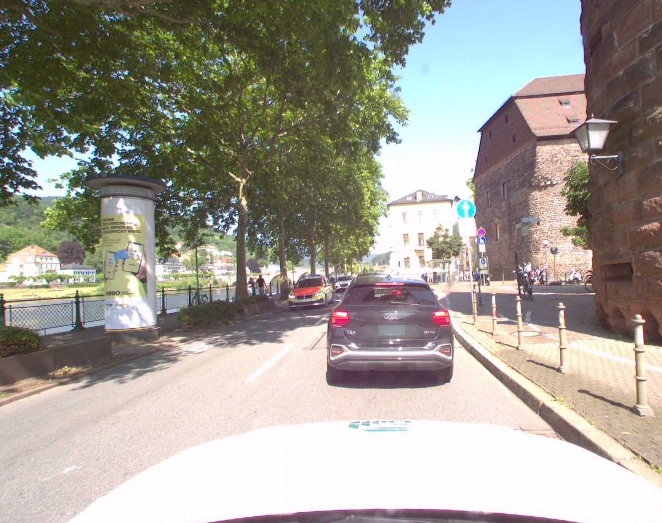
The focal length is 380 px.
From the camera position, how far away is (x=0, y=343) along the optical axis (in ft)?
21.4

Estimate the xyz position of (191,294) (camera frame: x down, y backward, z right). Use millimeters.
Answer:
(1748, -21326, -7234)

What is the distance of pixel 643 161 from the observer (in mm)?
5623

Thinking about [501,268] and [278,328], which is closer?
[278,328]

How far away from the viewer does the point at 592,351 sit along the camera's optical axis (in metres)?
5.46

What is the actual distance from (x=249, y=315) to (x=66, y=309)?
652 cm

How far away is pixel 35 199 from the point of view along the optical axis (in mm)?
14098

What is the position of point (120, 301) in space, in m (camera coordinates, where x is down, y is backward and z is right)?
(1.04, -10.58, -5.32)

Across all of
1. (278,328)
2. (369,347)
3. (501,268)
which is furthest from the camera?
(501,268)

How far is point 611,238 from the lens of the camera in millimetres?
6455

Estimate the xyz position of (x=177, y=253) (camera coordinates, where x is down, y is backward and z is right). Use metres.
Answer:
(-0.39, -22.86, -8.45)

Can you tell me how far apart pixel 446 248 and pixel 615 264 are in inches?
1408

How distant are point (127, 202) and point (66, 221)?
11.6 m

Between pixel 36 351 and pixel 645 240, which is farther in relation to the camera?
pixel 36 351

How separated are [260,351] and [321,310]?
30.3 feet

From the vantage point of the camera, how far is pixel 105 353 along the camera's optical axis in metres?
8.72

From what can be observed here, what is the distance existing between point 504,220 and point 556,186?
338 inches

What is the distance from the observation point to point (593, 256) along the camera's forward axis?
24.1ft

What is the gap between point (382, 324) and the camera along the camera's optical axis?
16.4 feet

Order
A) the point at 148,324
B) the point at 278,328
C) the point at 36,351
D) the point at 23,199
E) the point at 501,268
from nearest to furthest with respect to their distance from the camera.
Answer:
the point at 36,351 < the point at 148,324 < the point at 278,328 < the point at 23,199 < the point at 501,268

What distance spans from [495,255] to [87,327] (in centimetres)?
4430

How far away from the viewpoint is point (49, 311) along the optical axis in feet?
41.9

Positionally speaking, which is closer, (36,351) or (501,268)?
(36,351)
